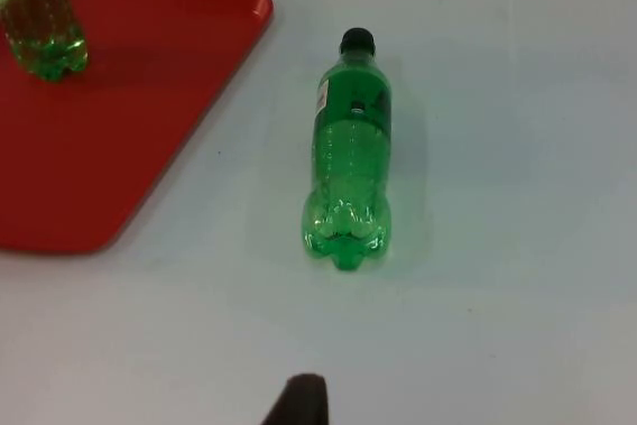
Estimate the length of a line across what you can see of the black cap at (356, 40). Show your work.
Actual size: about 2.7 cm
Edge pixels: (342, 40), (374, 41)
Size in the image = sqrt((374 - 342)^2 + (41 - 40)^2) = 32 px
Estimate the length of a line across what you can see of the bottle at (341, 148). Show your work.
Actual size: about 5.6 cm
Edge pixels: (311, 148), (389, 149)
Size in the image = sqrt((389 - 311)^2 + (149 - 148)^2) = 78 px
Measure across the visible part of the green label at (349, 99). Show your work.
Actual size: about 5.5 cm
Edge pixels: (319, 97), (390, 104)
Size in the image = sqrt((390 - 319)^2 + (104 - 97)^2) = 71 px
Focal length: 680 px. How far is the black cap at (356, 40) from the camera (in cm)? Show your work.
Distance = focal length * actual size / size in the image = 680 * 2.7 / 32 = 57.4 cm
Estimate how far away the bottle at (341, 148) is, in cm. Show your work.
Distance = focal length * actual size / size in the image = 680 * 5.6 / 78 = 48.8 cm
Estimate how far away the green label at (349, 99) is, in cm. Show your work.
Distance = focal length * actual size / size in the image = 680 * 5.5 / 71 = 52.7 cm
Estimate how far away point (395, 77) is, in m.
0.624
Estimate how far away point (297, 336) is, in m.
0.448
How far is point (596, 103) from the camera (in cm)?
59.7
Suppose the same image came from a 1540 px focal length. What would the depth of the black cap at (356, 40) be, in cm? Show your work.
Distance = focal length * actual size / size in the image = 1540 * 2.7 / 32 = 129.9 cm
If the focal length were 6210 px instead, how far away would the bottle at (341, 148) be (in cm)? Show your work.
Distance = focal length * actual size / size in the image = 6210 * 5.6 / 78 = 445.8 cm
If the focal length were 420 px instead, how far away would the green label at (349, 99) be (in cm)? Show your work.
Distance = focal length * actual size / size in the image = 420 * 5.5 / 71 = 32.5 cm
